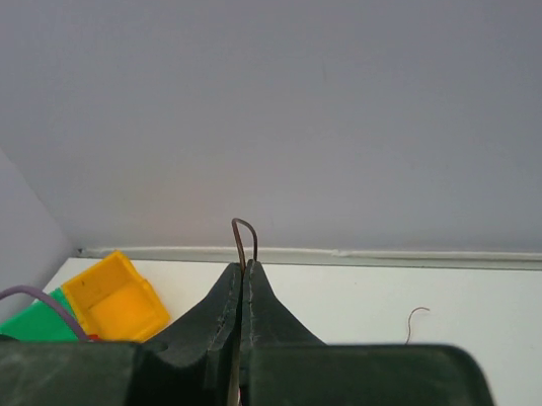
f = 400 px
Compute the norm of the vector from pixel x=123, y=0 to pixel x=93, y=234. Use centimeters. 55.2 centimeters
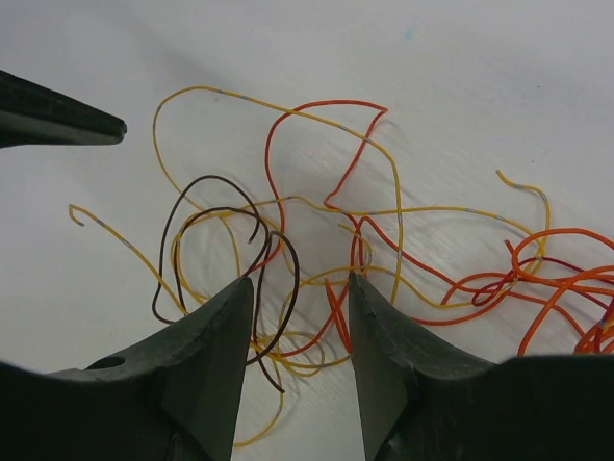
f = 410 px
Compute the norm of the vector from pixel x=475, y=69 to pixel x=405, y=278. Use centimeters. 11.6 centimeters
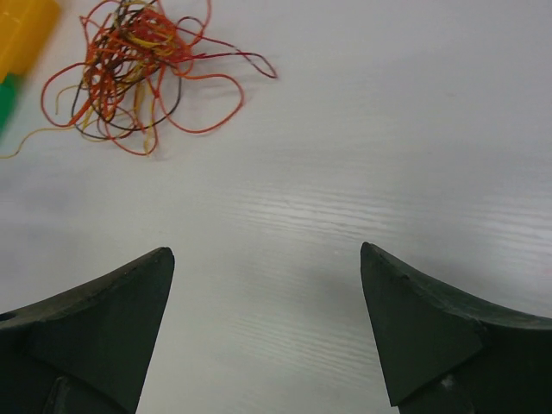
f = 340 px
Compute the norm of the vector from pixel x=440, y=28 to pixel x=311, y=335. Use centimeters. 19.4 centimeters
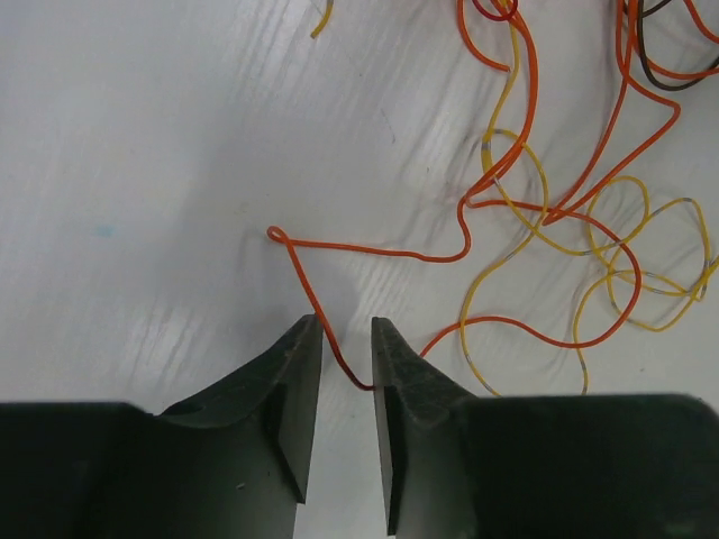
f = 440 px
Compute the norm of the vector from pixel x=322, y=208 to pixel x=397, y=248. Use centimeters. 3.2 centimeters
